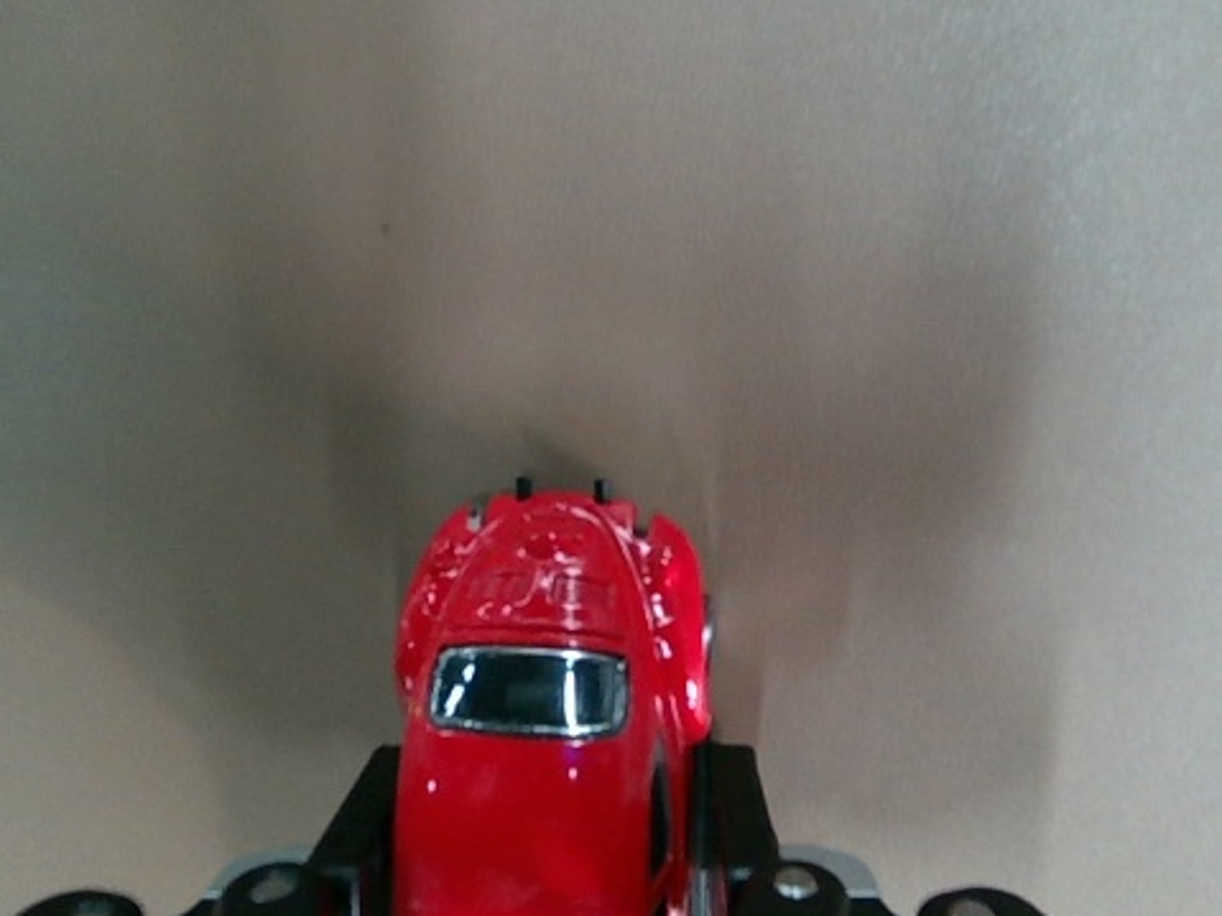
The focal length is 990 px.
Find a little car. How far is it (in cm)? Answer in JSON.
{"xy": [554, 636], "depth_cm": 12.5}
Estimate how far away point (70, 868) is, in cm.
19.0
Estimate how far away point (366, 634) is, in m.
0.167
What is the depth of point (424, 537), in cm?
16.2
